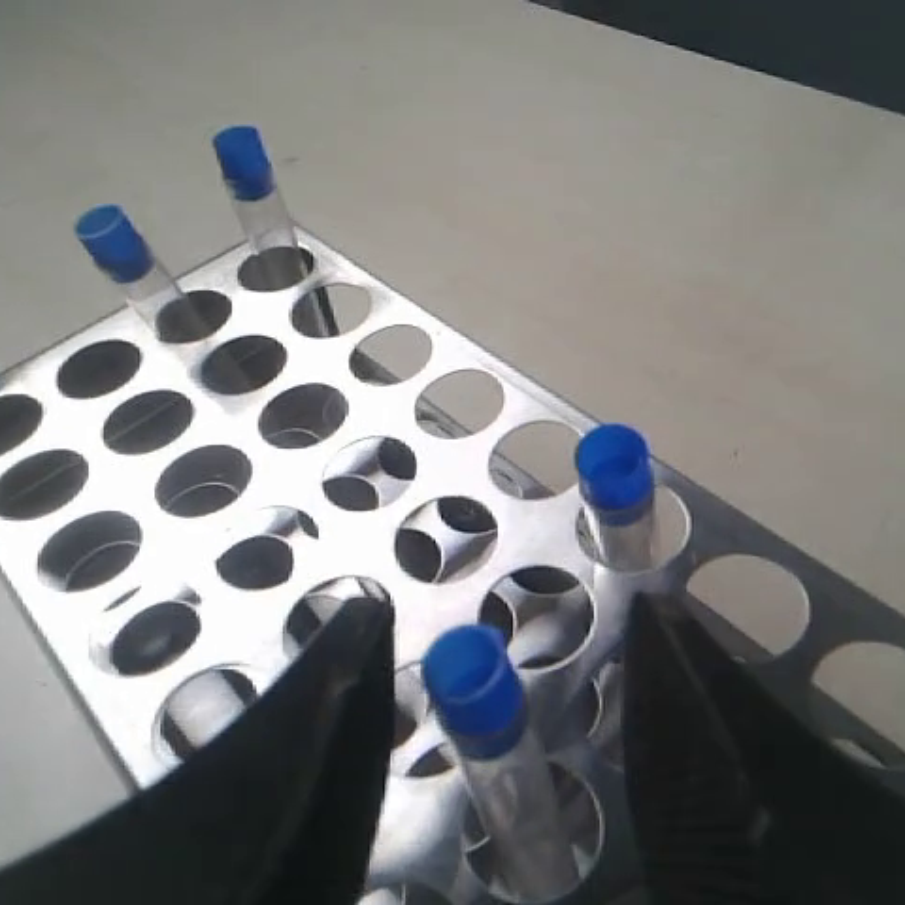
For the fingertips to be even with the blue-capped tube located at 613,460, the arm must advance 3.2 cm.
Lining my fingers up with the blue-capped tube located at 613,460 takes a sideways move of 1.6 cm to the right.
